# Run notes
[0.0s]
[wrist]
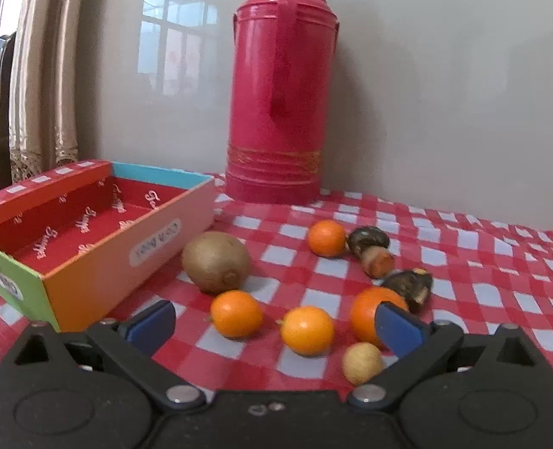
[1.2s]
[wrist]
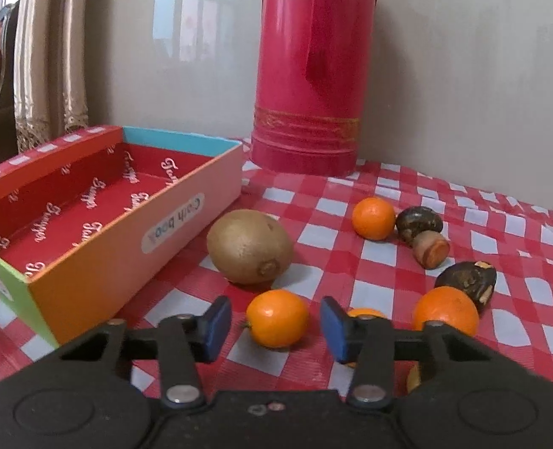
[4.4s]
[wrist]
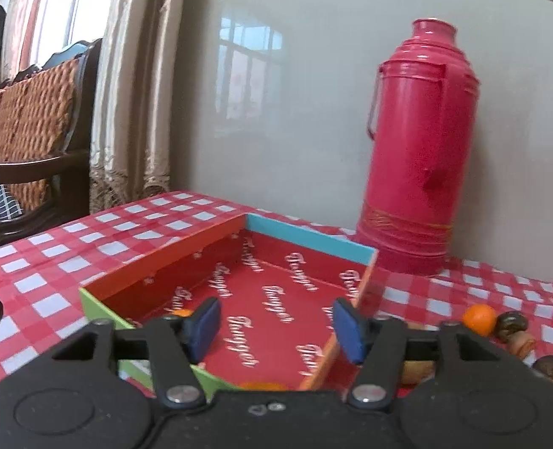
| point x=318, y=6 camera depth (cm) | 51.7 |
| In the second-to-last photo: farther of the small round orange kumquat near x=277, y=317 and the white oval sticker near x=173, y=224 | white oval sticker |
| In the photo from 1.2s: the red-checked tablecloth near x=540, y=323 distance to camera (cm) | 18.2 |
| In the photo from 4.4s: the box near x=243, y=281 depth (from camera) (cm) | 35.3 |
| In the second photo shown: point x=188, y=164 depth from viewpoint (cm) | 33.8 |
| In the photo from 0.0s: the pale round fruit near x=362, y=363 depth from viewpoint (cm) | 16.6 |
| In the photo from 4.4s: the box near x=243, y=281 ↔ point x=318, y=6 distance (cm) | 54.0 |
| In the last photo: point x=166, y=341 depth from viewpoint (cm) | 7.7 |
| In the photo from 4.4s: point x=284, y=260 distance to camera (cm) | 39.0 |
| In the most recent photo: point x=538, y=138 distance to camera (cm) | 39.6 |
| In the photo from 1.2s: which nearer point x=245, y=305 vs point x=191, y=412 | point x=191, y=412 |
